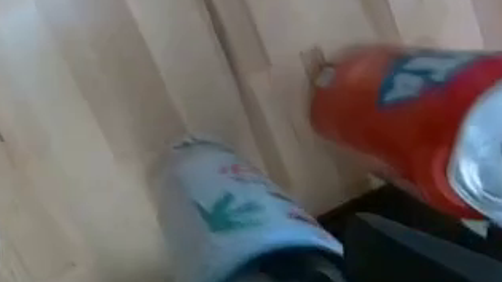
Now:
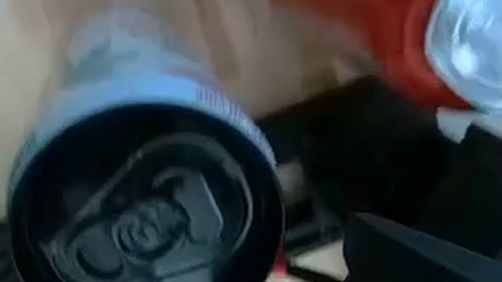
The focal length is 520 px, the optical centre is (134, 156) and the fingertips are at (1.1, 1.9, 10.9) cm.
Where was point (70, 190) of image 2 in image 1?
out of view
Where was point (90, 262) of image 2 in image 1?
out of view
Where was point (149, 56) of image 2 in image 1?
[269, 205]
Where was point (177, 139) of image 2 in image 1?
[305, 268]
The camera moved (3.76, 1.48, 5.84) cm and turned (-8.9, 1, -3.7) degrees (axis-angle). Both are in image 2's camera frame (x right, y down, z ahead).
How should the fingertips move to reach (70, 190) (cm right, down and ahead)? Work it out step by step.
Same point in image 1: out of view, so can't triangulate
Depth: about 10.0 cm
Right of the camera = (x - centre x) * depth / focal length = (70 - 134) * 10.0 / 520 = -1.2 cm
Down from the camera = (y - centre y) * depth / focal length = (190 - 156) * 10.0 / 520 = 0.7 cm
Offset = (right, down, depth) - fingertips = (-1.2, 0.7, 10.0) - (1.1, 1.9, 10.9) = (-2.3, -1.2, -0.9) cm
If I closed now, would that point be between the fingertips? maybe
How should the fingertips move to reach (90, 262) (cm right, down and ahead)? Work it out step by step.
Same point in image 1: out of view, so can't triangulate
Depth: about 10.6 cm
Right of the camera = (x - centre x) * depth / focal length = (90 - 134) * 10.6 / 520 = -0.9 cm
Down from the camera = (y - centre y) * depth / focal length = (262 - 156) * 10.6 / 520 = 2.2 cm
Offset = (right, down, depth) - fingertips = (-0.9, 2.2, 10.6) - (1.1, 1.9, 10.9) = (-2.0, 0.3, -0.3) cm
If I closed now, would that point be between the fingertips? yes
